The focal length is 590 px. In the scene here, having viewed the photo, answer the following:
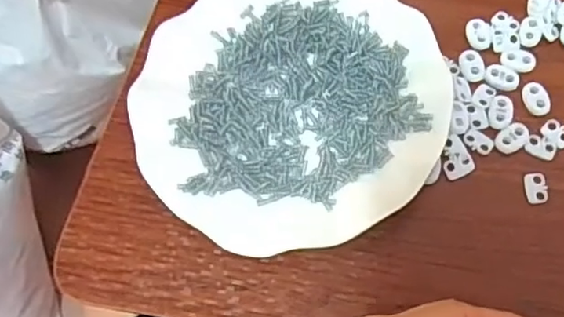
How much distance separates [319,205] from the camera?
1.102 ft

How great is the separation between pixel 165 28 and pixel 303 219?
0.154 metres

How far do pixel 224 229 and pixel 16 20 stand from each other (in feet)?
1.607

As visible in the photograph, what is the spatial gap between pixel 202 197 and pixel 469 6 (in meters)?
0.216

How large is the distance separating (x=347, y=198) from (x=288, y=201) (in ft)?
0.111

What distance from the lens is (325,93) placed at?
366 mm

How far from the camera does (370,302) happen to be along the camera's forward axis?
0.324m

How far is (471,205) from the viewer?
33.3 centimetres

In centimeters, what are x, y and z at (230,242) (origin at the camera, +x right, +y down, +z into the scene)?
(-2.6, 4.5, 32.7)

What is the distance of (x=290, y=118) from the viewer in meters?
0.367

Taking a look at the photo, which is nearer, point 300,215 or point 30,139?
point 300,215

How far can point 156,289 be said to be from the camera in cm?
35.0

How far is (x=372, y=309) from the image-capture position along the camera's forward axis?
32.2cm

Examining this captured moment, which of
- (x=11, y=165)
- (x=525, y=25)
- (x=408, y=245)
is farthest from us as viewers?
(x=11, y=165)

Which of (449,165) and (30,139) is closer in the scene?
(449,165)

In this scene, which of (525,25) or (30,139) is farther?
(30,139)

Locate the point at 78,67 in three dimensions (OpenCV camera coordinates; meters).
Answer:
(-0.237, -0.109, 0.748)

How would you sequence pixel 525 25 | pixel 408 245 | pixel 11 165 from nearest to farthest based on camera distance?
pixel 408 245 < pixel 525 25 < pixel 11 165

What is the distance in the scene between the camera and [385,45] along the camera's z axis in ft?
1.196

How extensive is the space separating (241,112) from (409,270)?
140mm

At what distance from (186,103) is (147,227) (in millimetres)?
77

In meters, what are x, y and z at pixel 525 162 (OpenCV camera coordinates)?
(0.148, 0.003, 0.337)

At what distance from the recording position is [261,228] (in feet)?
1.089
